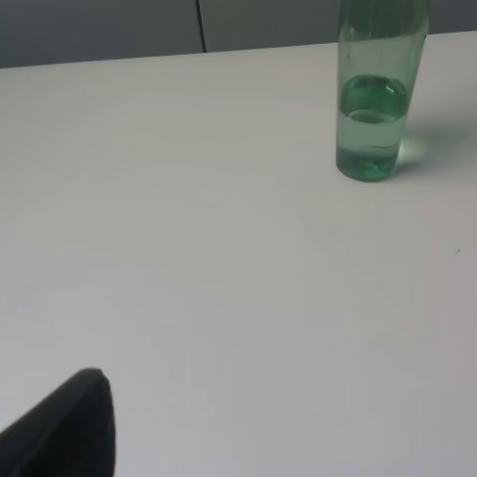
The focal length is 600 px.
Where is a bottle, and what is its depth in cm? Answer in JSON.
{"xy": [384, 32], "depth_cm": 42.2}
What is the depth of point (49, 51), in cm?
80.5
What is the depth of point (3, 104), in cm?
60.9
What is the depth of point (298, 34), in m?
0.81
